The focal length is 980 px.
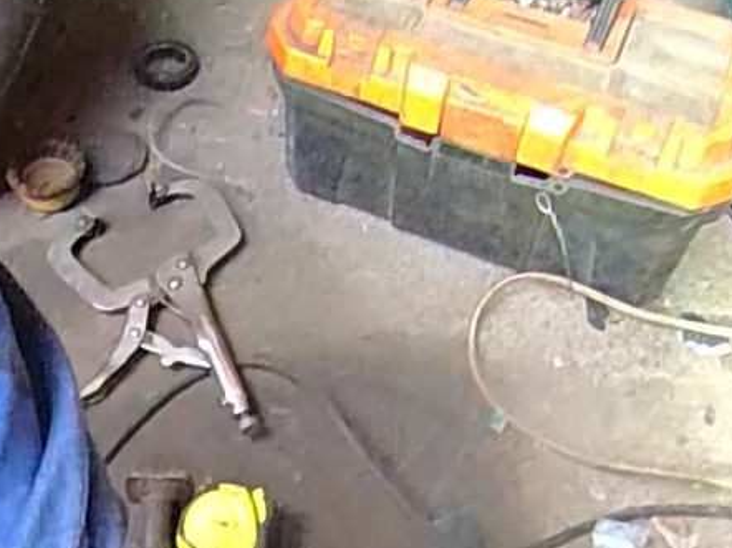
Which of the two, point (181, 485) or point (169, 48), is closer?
point (181, 485)

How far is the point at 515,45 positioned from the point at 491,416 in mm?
298

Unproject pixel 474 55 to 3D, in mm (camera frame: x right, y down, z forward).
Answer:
(85, -171, 760)

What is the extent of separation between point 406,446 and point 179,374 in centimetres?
19.2

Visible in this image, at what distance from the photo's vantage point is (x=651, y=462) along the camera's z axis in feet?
2.57

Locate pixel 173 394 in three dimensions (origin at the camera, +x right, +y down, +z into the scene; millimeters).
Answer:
(-156, 97, 787)

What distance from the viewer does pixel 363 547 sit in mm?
705

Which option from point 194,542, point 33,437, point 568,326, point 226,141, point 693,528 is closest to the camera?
point 33,437

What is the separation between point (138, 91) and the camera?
1.00 meters

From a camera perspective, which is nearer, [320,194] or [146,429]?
[146,429]

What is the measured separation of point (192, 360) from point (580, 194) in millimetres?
336

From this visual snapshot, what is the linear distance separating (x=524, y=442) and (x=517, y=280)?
0.533 feet

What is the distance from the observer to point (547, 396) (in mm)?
818

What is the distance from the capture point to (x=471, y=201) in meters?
0.82

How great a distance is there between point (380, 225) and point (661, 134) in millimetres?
283

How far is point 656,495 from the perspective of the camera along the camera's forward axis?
0.76 metres

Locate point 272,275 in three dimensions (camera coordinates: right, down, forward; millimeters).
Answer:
(-80, 1, 837)

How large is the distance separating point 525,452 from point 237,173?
0.38 m

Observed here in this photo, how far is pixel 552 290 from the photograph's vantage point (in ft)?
2.86

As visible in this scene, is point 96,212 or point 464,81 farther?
point 96,212

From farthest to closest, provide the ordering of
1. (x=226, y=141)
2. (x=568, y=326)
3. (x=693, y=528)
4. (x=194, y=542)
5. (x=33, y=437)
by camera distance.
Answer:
(x=226, y=141)
(x=568, y=326)
(x=693, y=528)
(x=194, y=542)
(x=33, y=437)

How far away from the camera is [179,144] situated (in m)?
0.97

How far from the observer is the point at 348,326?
0.84m
